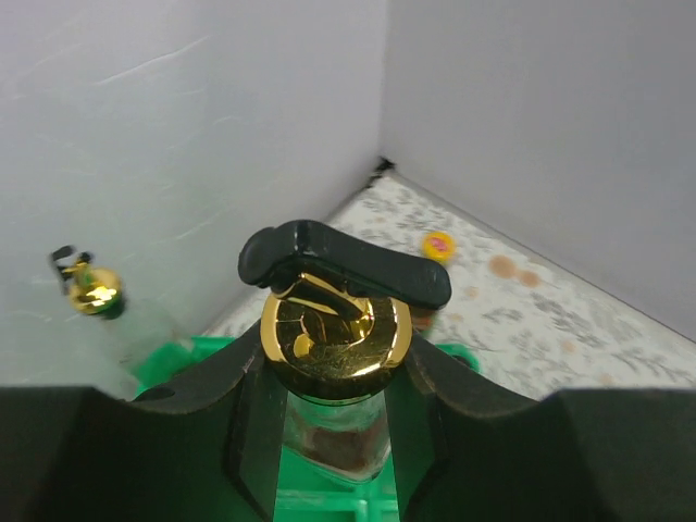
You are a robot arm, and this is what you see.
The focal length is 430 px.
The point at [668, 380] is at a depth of 52.0 centimeters.
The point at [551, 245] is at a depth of 61.8 centimeters.
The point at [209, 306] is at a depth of 58.2 centimeters.
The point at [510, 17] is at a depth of 45.3 centimeters.
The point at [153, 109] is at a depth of 36.2 centimeters.
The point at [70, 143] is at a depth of 32.2 centimeters.
